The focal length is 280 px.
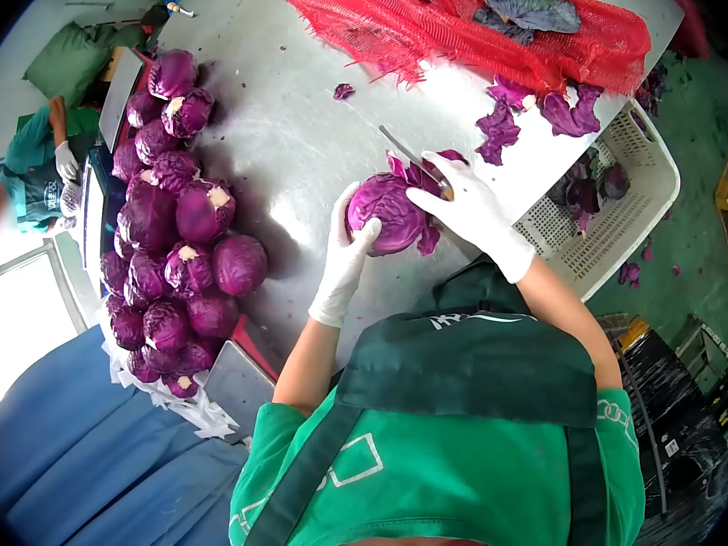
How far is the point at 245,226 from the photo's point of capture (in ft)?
1.744

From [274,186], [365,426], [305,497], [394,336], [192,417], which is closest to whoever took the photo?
[305,497]

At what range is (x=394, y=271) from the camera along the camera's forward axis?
0.470 m

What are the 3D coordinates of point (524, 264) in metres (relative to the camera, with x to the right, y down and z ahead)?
(0.186, -0.011, 0.288)

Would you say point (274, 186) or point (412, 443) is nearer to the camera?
point (412, 443)

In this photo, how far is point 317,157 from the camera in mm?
435

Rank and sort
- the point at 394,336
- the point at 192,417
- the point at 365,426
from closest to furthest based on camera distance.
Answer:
1. the point at 365,426
2. the point at 394,336
3. the point at 192,417

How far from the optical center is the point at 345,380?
240 millimetres

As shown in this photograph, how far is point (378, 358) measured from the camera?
0.239 m

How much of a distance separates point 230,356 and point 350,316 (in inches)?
10.41

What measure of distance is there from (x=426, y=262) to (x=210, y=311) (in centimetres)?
42.0

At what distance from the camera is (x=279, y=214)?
498 mm

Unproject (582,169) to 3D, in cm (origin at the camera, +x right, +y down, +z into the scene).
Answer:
(66.9, -32.0, 61.8)

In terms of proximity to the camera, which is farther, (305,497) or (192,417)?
(192,417)

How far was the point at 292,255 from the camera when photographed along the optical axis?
52.9 cm

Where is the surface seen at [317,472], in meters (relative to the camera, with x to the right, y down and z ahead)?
(-0.034, 0.143, 0.162)

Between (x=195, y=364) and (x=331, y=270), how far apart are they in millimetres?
479

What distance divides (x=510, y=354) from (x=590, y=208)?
0.656m

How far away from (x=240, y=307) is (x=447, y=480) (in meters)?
0.587

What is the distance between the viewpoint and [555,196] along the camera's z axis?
702 millimetres

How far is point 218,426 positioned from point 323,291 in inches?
31.52

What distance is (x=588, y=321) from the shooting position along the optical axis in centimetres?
23.1
